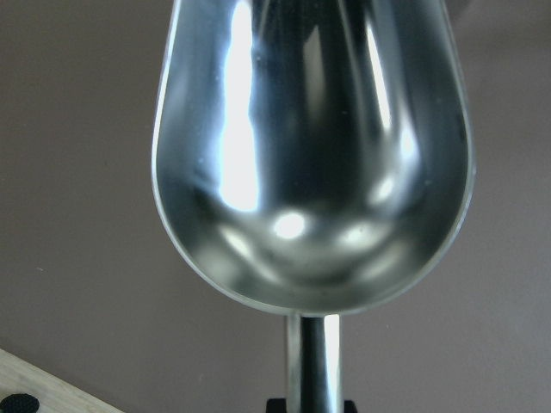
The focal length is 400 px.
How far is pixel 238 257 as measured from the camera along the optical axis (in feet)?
0.408

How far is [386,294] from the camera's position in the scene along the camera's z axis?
123mm

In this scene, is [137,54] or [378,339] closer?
[378,339]

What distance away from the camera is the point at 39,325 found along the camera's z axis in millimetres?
379

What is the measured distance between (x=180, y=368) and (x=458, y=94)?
12.90 inches

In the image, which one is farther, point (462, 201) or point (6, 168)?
point (6, 168)

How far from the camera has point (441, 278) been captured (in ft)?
1.169

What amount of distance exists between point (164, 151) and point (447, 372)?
1.113ft

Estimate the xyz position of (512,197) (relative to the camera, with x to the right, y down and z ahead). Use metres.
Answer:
(0.211, -0.007, 0.356)

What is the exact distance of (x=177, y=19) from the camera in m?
0.122

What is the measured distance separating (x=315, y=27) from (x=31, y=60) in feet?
1.236

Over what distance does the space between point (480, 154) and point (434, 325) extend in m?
0.160

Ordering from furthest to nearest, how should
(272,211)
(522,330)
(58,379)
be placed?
(58,379), (522,330), (272,211)

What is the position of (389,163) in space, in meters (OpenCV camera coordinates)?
(0.037, -0.013, 0.129)

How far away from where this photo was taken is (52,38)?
0.392 metres

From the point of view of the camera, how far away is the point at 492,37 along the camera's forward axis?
1.192 feet

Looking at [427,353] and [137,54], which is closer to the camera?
[427,353]

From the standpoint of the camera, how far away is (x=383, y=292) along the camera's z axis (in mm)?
123

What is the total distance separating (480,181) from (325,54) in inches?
11.19

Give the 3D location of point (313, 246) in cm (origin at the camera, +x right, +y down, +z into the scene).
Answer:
(1.2, 1.3, 12.6)

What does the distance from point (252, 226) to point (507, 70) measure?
344 millimetres

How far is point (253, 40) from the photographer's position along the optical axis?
5.04 inches

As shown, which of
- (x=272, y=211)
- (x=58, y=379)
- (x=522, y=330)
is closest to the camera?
(x=272, y=211)
